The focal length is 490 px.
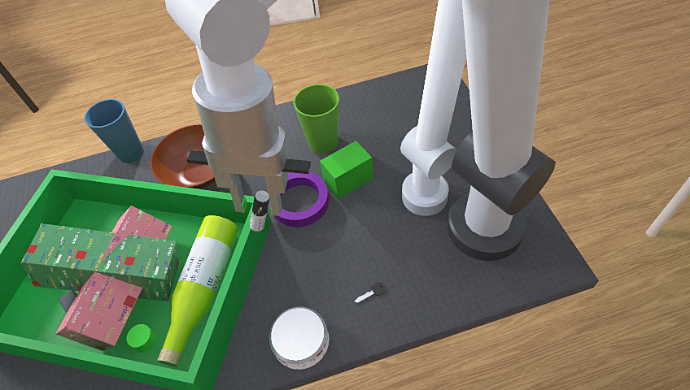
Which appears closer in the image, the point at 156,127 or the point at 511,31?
the point at 511,31

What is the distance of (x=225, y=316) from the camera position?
0.724 meters

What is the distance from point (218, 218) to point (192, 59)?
64.16 inches

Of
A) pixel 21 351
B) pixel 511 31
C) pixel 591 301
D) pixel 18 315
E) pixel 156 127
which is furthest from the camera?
pixel 156 127

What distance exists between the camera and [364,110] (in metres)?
1.011

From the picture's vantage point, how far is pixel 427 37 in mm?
2176

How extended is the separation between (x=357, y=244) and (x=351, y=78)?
1.358 metres

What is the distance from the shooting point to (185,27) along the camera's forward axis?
0.384 m

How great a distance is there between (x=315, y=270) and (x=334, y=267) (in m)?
0.032

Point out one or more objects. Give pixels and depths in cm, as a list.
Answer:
- box [107,293]: 72.4 cm
- cup [319,125]: 87.6 cm
- block [347,169]: 84.7 cm

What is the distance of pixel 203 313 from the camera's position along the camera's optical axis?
0.746 meters

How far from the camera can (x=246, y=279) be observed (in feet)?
2.590

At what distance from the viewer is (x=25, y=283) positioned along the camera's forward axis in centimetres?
83.5

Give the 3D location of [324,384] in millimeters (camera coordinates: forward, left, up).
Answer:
(1356, 57, -521)

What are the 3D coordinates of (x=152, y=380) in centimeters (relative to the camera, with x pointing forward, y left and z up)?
(69.2, 26.9, -26.0)

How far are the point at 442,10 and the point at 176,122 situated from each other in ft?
5.347

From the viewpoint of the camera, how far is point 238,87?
16.99 inches

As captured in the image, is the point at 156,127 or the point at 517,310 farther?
the point at 156,127
